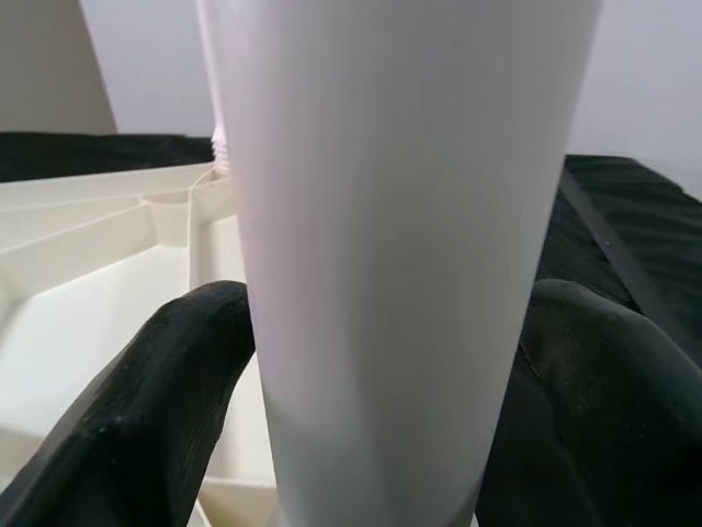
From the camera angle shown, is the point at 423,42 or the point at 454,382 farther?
the point at 454,382

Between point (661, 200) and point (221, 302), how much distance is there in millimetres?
516

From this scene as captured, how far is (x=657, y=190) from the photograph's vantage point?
458mm

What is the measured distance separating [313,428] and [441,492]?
24mm

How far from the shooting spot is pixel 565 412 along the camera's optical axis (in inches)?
2.83

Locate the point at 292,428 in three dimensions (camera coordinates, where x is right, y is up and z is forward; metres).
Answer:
(-0.009, -0.026, 0.068)

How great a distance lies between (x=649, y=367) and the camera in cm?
6.4

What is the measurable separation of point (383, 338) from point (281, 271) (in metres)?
0.015

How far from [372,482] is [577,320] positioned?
4.2cm

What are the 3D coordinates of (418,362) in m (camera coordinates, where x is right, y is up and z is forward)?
(0.009, -0.014, 0.059)

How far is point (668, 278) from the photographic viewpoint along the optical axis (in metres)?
0.367

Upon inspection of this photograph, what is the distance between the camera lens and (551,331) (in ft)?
0.256

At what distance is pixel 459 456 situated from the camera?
0.067 m

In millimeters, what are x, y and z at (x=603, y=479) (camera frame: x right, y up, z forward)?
(36, -31, 63)

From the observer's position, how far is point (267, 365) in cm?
6.5

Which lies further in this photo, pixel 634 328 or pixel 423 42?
pixel 634 328

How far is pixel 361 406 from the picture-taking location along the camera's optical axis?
6.0 centimetres

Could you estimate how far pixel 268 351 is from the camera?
0.063 m

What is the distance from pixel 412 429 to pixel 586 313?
3.5cm
